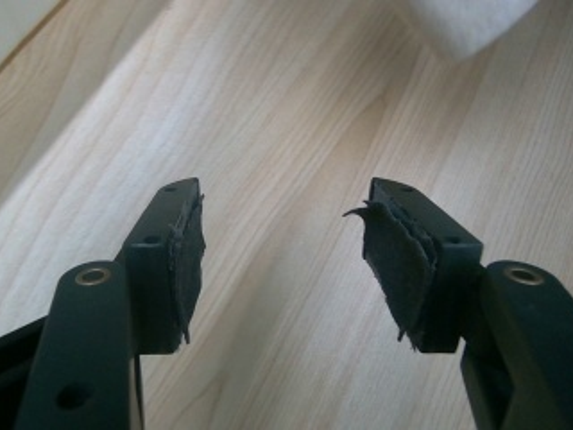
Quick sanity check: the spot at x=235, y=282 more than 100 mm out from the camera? yes
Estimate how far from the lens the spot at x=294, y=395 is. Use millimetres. The spot at x=294, y=395 sits 141 mm from the camera.
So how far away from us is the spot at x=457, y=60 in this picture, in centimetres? In this image, the depth of the spot at x=457, y=60 is roughly 14 cm.
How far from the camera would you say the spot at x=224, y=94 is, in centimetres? From where the picture was taken, the spot at x=224, y=94 is about 18 cm away.
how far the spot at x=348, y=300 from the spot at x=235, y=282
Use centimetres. Between the spot at x=348, y=300 and the spot at x=235, y=282, the distance is 4 cm.
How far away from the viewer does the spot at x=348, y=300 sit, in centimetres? The z-distance from the camera to the spot at x=348, y=300 is 15 cm.
